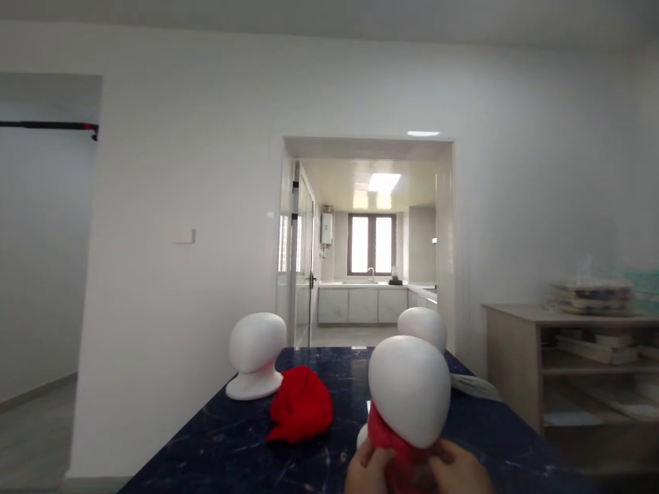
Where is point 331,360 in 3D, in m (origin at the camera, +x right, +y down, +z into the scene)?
(0.013, 0.607, 0.991)

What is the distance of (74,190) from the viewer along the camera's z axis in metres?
1.327

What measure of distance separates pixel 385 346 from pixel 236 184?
111.0 cm

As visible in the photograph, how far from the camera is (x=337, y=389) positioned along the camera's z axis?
751 mm

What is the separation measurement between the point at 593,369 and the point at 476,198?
1.327 m

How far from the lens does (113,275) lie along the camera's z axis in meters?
1.247

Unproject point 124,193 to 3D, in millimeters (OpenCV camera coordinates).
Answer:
(-918, -320, 1254)

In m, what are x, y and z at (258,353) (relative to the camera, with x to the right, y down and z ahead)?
(-0.202, 0.409, 0.739)

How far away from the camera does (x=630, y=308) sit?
2.770 ft

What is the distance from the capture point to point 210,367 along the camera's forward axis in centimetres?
110.9

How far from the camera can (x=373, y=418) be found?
0.455 meters

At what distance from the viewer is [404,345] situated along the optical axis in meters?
0.494

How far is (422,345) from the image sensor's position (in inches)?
19.01

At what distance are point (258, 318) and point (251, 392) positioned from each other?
271mm

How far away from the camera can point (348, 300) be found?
420.1 cm
